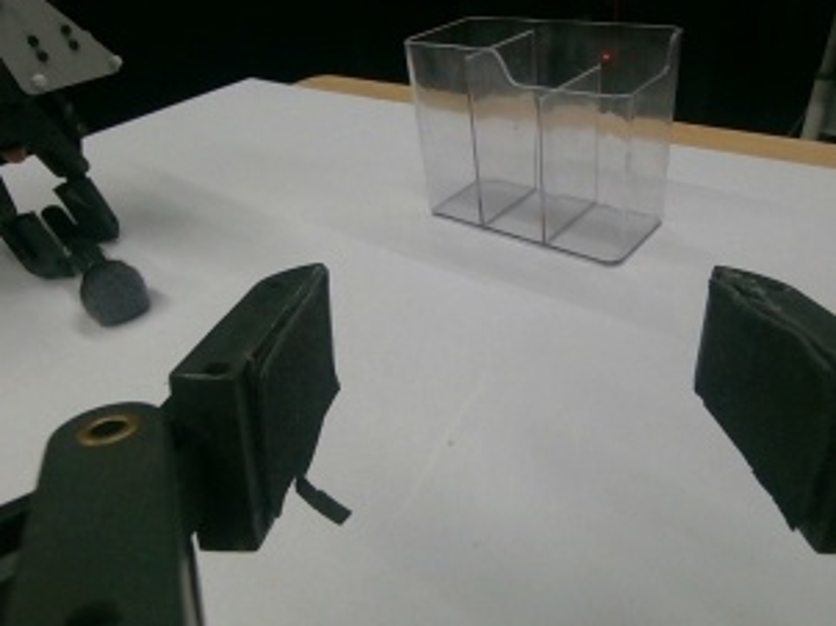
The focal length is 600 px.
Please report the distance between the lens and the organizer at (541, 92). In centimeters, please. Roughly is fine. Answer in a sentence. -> The depth of the organizer at (541, 92) is 27 centimeters.
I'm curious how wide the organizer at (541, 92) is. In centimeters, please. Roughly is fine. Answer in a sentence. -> From the image, the width of the organizer at (541, 92) is estimated at 13 centimeters.
